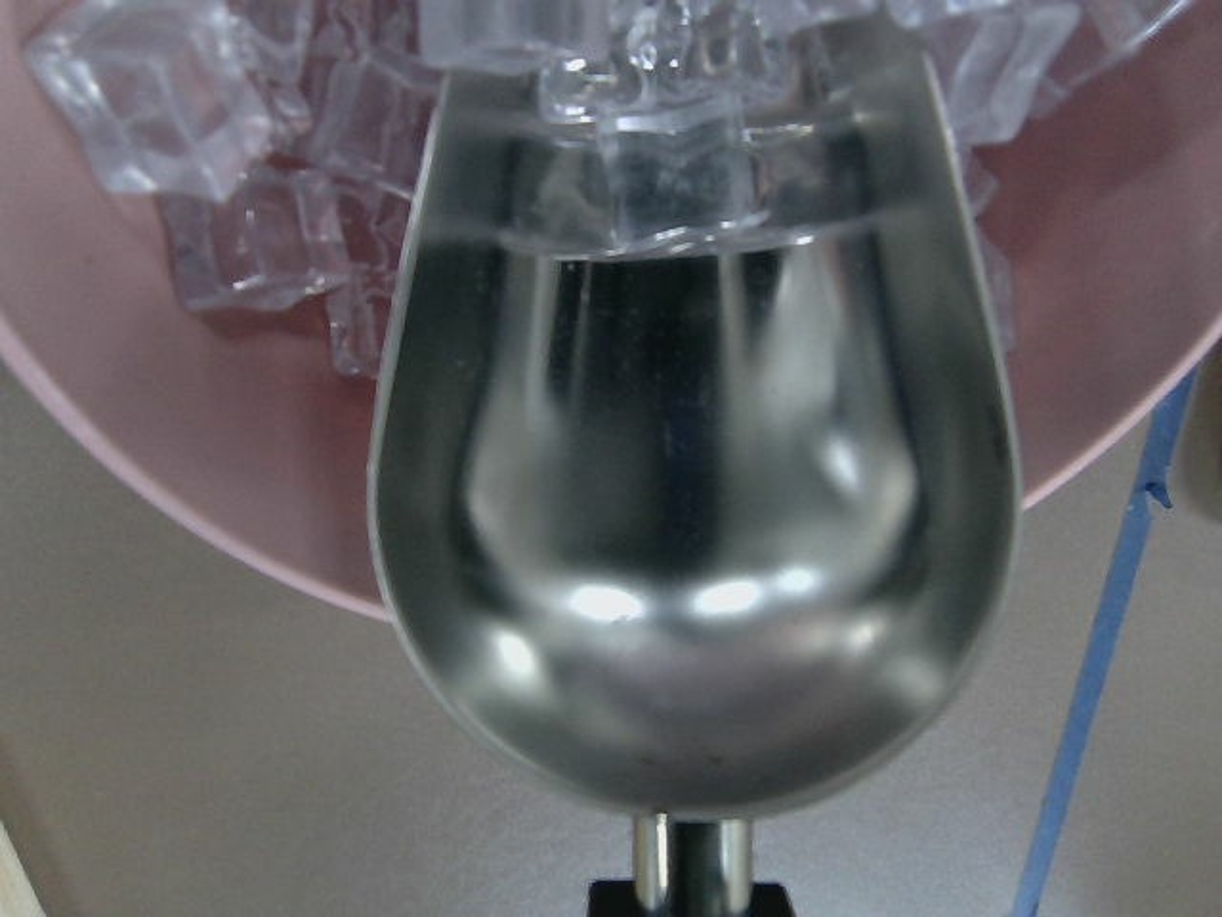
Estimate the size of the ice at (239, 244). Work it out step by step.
Physical span ≈ 2.9 cm
Edges: (173, 258), (339, 224)
Span in the image = √((339 - 173)² + (258 - 224)²) = 169 px
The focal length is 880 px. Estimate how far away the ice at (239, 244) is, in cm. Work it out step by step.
Distance from the camera = focal length · physical span / span in the image = 880 · 2.9 / 169 = 15.1 cm
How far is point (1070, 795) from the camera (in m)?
0.322
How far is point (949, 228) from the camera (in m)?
0.137
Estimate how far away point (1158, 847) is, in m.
0.339
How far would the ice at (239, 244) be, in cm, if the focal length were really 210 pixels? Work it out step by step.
Distance from the camera = focal length · physical span / span in the image = 210 · 2.9 / 169 = 3.6 cm
